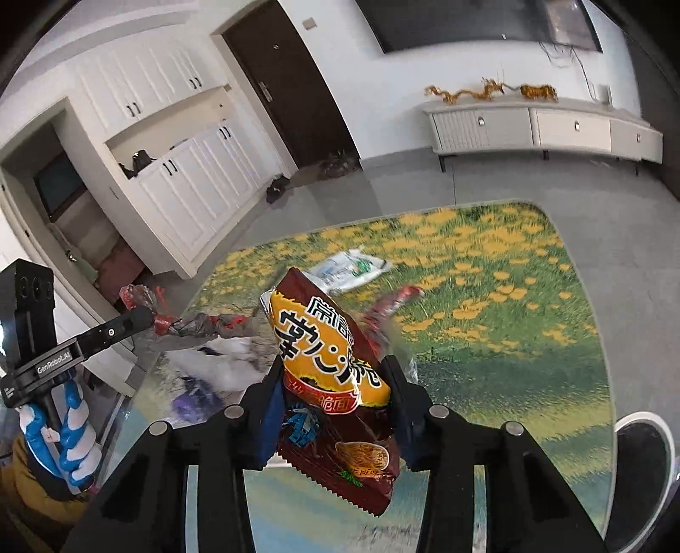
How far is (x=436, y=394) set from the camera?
0.176 meters

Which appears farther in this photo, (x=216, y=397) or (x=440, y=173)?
(x=440, y=173)

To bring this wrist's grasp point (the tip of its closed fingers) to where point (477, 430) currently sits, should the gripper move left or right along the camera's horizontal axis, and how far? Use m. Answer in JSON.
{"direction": "right", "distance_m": 0.045}

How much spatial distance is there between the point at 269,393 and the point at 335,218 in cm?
147.2

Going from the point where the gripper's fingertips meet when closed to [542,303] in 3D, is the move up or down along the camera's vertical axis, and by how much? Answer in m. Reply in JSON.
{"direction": "up", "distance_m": 0.030}

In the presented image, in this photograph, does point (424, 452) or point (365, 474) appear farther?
point (365, 474)

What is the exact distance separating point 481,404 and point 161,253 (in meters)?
2.203

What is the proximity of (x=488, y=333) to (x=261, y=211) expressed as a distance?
226.5cm

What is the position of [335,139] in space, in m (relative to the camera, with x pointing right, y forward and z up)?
(-0.009, 2.244, 1.538)

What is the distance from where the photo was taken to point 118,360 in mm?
1109

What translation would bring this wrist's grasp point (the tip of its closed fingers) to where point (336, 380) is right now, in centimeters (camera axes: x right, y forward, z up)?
(-0.1, -3.8, 0.6)

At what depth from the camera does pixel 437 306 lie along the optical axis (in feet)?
0.758

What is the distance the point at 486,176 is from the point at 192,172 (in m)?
2.114

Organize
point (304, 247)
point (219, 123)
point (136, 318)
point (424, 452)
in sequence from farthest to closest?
point (219, 123), point (304, 247), point (136, 318), point (424, 452)

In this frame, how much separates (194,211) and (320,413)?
216.3 cm

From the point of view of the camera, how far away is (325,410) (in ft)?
0.304

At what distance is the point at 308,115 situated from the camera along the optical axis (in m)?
2.119

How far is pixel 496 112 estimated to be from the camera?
37.08 inches

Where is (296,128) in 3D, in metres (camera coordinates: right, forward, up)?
(-0.405, 2.285, 1.732)

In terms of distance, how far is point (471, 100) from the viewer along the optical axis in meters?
1.035

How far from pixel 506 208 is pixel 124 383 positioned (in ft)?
5.960

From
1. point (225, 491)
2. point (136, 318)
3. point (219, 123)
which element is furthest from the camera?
point (219, 123)

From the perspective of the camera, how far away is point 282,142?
2.435 m

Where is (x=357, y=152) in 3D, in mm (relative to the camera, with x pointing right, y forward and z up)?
(173, 1909, 1181)

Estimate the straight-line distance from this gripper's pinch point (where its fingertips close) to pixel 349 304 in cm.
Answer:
15.4

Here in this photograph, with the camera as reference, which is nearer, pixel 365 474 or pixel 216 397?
pixel 365 474

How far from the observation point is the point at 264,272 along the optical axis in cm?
40.8
